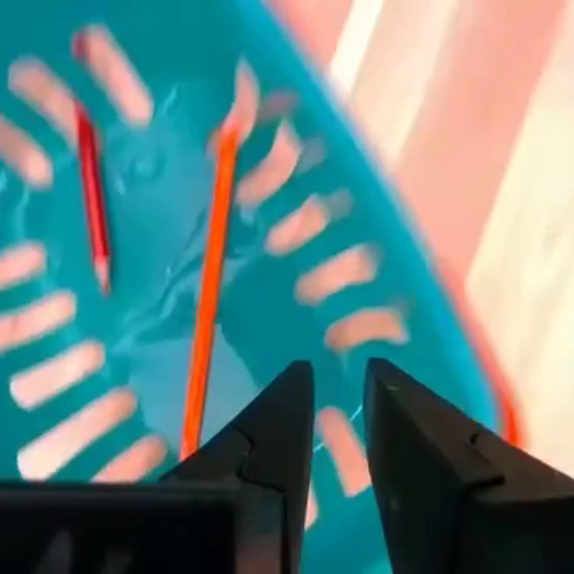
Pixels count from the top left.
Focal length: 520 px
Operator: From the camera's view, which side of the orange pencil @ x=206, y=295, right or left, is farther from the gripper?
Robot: left
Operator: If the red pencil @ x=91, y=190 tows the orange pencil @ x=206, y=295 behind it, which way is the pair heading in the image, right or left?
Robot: left
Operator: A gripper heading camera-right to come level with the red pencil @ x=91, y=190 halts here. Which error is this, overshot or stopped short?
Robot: overshot
